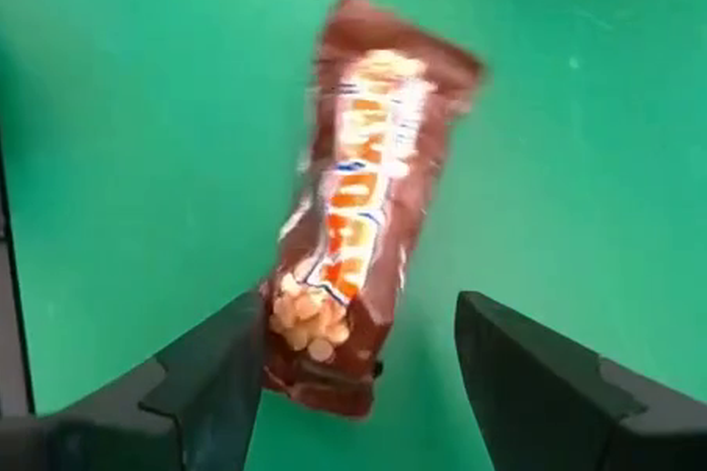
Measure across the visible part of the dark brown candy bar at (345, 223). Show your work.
True size ≈ 9.0 cm
Opposite edges: (289, 394), (411, 26)
Size in the image = √((411 - 289)² + (394 - 26)²) = 388 px
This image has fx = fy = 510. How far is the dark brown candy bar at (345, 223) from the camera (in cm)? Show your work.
Depth = focal length × true size / size in the image = 510 × 9.0 / 388 = 11.8 cm
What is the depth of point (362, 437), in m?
0.125
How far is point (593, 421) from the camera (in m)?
0.065
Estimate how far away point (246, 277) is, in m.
0.134
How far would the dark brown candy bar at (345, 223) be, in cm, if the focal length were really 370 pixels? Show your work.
Depth = focal length × true size / size in the image = 370 × 9.0 / 388 = 8.6 cm
